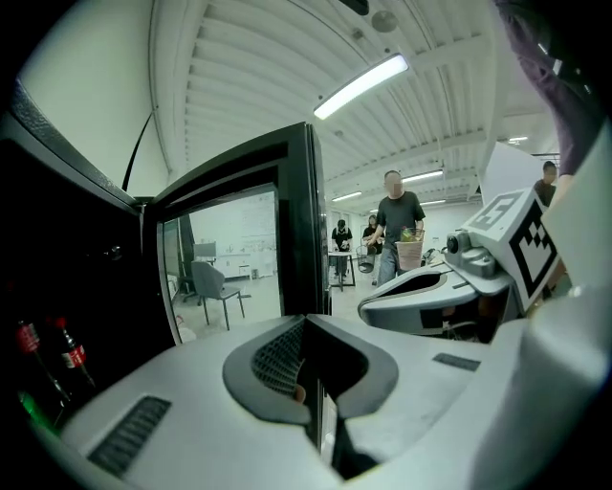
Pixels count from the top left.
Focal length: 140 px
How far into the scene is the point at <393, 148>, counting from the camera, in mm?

~2575 millimeters

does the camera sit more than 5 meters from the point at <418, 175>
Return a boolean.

false

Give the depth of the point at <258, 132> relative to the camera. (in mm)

~2116 millimeters

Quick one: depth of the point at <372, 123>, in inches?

~76.1 inches

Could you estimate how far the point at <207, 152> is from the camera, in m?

~2.392 meters

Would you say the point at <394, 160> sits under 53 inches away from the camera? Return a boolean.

false

